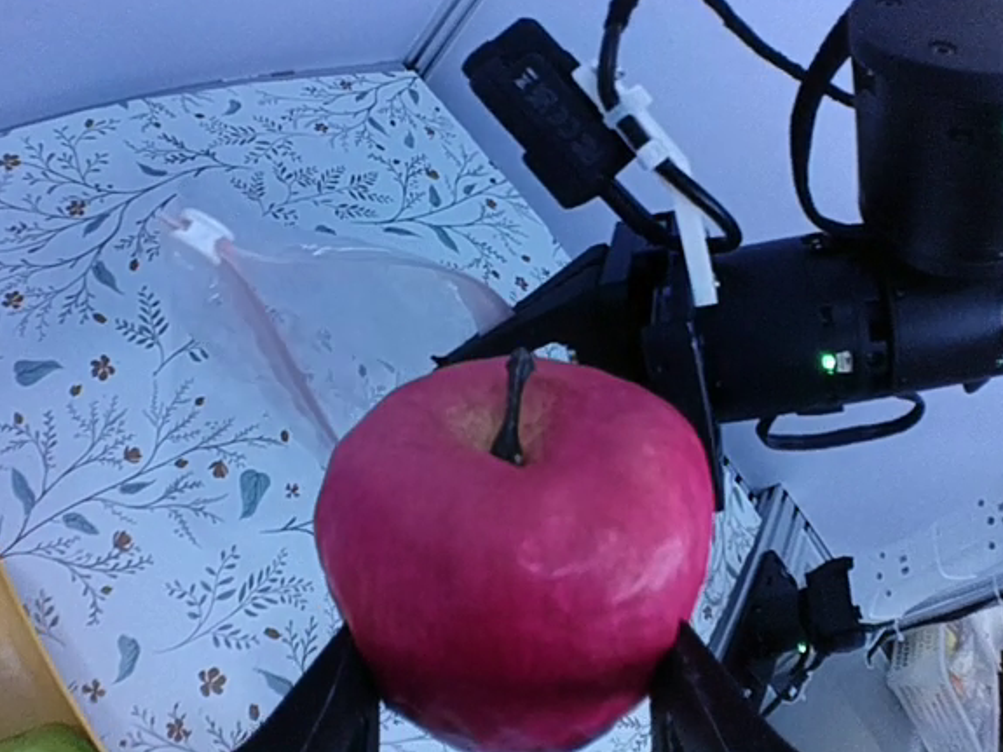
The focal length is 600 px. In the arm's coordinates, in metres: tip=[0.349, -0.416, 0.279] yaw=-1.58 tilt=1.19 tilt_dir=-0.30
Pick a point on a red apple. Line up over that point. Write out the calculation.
Red apple: at (513, 576)
Where the gripper would land: (512, 647)
Gap right in the picture: about -0.017 m
Gap up in the picture: about 0.005 m
Picture right, in the arm's axes = (cos(yaw), sin(yaw)) = (cos(-1.58), sin(-1.58)) = (-0.009, -1.000)
Picture up, in the arm's axes = (-sin(yaw), cos(yaw)) = (1.000, -0.009)
Move = gap right * picture right + gap up * picture up = -0.017 * (-0.009, -1.000) + 0.005 * (1.000, -0.009) = (0.005, 0.017) m
Target = tip + move = (0.349, -0.416) + (0.005, 0.017) = (0.354, -0.399) m
Distance to move = sqrt(0.005^2 + 0.017^2) = 0.018 m
Lined up before moving (within 0.02 m)? 0.018 < 0.02, so yes
